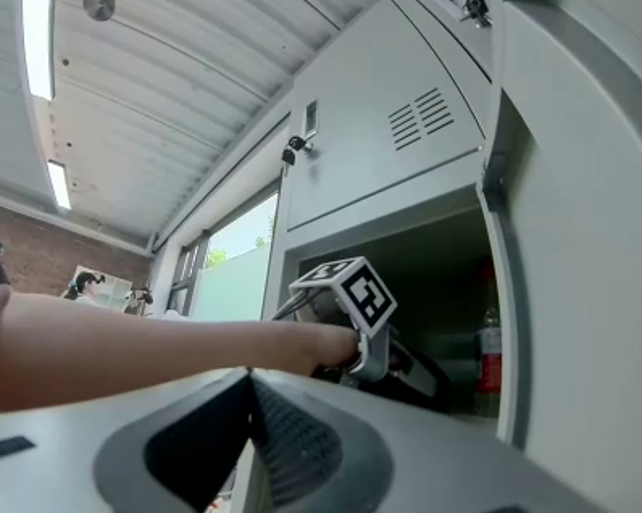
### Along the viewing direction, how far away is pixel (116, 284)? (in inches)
Approx. 135.4 inches.

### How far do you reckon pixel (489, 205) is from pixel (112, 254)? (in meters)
Approx. 5.238 meters.

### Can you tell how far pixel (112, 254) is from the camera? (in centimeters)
Approx. 353.3 centimeters.

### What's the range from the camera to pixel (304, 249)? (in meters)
Approx. 0.334 meters.

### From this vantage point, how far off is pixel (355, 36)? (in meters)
Approx. 0.399 meters.

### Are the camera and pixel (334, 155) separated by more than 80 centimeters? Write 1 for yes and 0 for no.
0

